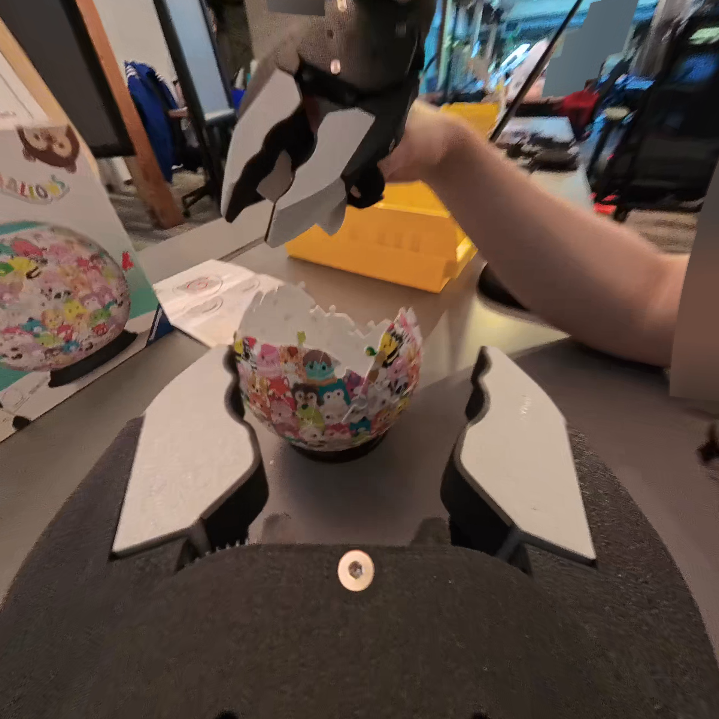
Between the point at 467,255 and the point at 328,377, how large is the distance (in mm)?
333

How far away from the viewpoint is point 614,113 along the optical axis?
1.48 m

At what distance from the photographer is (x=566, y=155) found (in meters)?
1.08

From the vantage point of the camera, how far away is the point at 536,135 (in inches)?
52.96

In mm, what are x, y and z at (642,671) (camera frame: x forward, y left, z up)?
(43, -40, -44)

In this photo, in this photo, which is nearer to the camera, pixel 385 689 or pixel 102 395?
pixel 385 689

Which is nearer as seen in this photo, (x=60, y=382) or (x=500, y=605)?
(x=500, y=605)

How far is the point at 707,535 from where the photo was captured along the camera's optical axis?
0.612ft

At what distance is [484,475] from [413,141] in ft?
0.79

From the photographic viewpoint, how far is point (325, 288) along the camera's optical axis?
16.69 inches

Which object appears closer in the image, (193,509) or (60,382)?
(193,509)

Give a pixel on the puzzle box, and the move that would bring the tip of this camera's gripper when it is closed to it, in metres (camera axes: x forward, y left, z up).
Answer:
(58, 291), offset (0.106, 0.248, 0.048)

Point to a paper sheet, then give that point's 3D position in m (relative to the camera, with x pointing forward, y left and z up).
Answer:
(210, 296), at (0.405, 0.201, 0.085)

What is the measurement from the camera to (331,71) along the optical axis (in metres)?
0.17

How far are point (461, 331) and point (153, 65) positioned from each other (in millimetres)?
5860

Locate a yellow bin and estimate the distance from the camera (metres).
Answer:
(381, 249), 0.405 metres

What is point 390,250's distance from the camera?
0.40m

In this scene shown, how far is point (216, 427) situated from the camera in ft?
0.27

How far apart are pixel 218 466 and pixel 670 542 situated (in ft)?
0.87

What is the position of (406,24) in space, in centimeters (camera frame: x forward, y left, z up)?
(17.1, -2.7, 19.0)

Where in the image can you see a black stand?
(334,455)

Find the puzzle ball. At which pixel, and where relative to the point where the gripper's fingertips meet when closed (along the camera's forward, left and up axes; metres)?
(327,400), offset (0.010, 0.015, -0.030)
